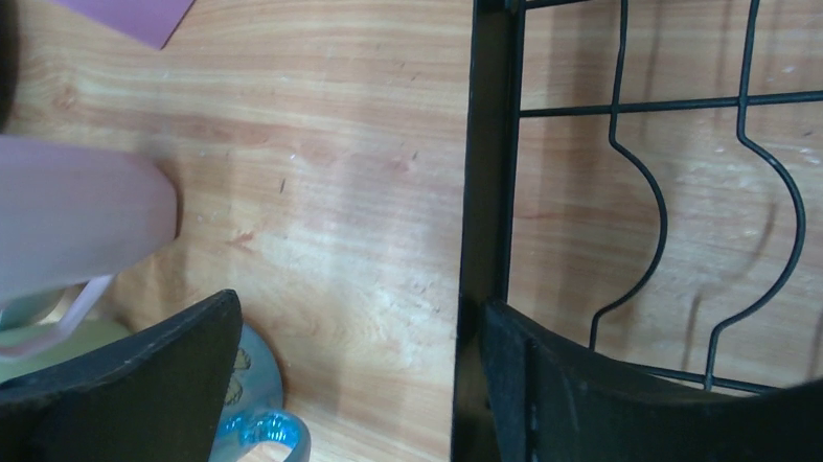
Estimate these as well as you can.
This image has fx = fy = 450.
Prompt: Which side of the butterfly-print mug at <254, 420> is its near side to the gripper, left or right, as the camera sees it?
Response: right

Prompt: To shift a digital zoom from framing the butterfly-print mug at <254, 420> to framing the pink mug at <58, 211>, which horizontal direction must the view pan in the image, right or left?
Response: left

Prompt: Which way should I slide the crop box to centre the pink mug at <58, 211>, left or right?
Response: left

